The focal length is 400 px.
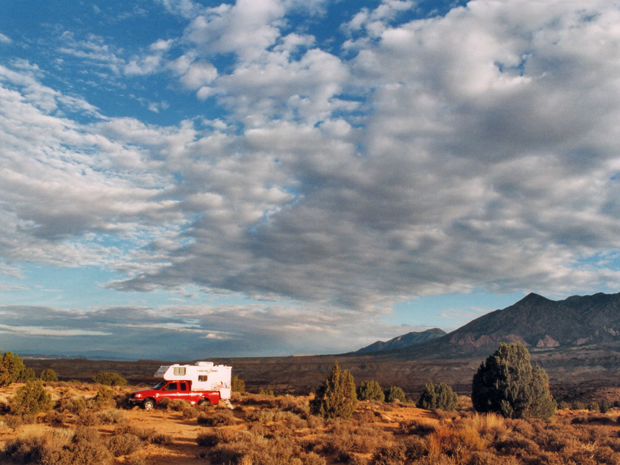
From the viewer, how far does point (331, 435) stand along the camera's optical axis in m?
13.9

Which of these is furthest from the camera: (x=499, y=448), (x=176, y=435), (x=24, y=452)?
(x=176, y=435)

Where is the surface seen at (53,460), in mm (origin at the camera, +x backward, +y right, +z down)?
(-9438, -5998, 5327)

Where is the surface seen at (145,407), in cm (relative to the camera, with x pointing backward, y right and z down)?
(-2141, -873, 931)

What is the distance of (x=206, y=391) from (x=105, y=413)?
26.6ft

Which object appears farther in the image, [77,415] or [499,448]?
[77,415]

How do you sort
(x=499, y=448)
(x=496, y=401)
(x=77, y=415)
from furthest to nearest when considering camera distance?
(x=496, y=401)
(x=77, y=415)
(x=499, y=448)

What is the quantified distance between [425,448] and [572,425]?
11.5 metres

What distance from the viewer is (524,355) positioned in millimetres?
23484

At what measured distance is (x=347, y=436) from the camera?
13398 millimetres

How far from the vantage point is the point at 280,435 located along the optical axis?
1423 cm

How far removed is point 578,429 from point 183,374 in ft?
65.0

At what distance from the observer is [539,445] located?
41.1ft

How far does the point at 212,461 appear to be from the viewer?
11.1 meters

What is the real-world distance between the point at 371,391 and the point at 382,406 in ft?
30.5

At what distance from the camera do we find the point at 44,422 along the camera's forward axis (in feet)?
52.2

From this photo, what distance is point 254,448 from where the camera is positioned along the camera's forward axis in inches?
430

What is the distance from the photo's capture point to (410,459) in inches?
434

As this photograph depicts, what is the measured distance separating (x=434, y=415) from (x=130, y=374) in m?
71.4

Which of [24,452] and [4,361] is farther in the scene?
[4,361]

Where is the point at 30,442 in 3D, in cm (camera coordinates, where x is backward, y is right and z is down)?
(-1067, -741, 555)

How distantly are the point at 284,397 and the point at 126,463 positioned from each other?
19012 millimetres
